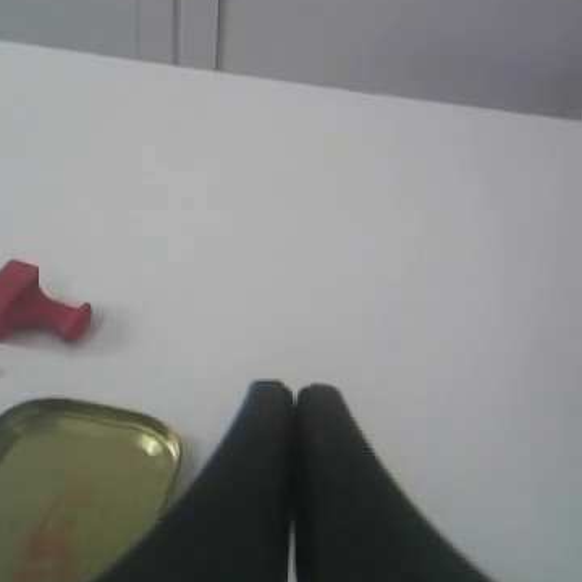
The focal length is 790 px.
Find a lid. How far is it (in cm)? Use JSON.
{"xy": [23, 519], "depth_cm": 32.6}
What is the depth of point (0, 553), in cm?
31.3
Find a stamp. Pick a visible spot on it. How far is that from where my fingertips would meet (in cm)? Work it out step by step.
Where the fingertips would meet: pixel (306, 449), depth ~ 12.0 cm
Stamp: pixel (23, 304), depth ~ 42.1 cm
Forward = object depth - fingertip depth = 42.1 - 12.0 = 30.1 cm
Right of the fingertips ~ -14.5 cm
Down from the fingertips ~ 0.8 cm
Straight-line distance = sqrt(forward**2 + right**2 + down**2) = sqrt(30.1**2 + (-14.5)**2 + 0.8**2) = 33.4 cm
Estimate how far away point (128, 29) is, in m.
0.900
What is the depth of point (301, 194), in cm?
55.8
